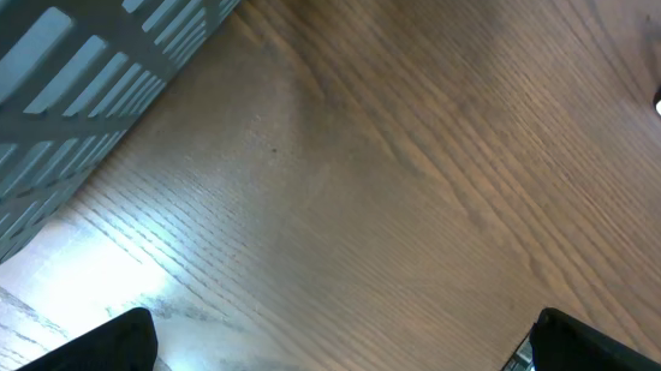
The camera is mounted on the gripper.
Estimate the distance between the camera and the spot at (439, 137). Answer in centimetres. Measured from the camera, the spot at (439, 137) is 32.5 cm away.
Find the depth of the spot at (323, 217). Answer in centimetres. The camera's distance to the spot at (323, 217) comes out to 31.1 cm.
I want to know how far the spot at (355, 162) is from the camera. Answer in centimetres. Looking through the camera, the spot at (355, 162) is about 31.2 cm away.
